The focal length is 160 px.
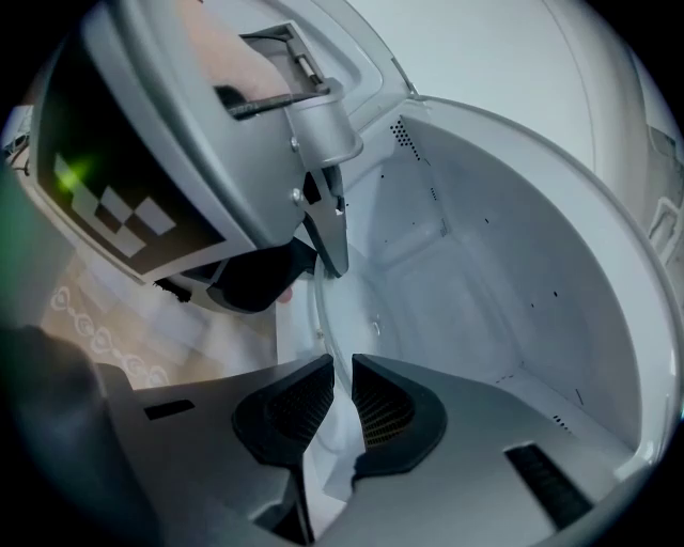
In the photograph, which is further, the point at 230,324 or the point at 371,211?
the point at 371,211

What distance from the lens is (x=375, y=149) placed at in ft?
0.486

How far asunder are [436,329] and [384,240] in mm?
199

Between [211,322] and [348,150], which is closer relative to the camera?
[348,150]

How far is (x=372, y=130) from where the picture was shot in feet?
0.434

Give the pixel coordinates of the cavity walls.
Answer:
(501, 267)

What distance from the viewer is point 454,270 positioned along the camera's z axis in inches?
10.94

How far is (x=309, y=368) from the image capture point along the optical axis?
0.230ft

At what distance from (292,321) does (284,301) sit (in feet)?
0.069

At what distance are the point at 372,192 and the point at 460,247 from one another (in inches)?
7.89

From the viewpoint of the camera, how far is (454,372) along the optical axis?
0.725 feet

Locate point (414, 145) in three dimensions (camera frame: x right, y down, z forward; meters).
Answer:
(0.080, -0.148, 0.145)

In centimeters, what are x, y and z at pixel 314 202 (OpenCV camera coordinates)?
(-2.0, -5.2, 10.7)

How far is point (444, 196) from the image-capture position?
19.6cm

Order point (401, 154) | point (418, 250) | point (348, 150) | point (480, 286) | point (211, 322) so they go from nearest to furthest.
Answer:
point (348, 150) < point (211, 322) < point (401, 154) < point (480, 286) < point (418, 250)

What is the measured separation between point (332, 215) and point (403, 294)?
28.0 centimetres

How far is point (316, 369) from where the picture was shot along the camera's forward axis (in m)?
0.071

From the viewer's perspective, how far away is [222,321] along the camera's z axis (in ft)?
0.399
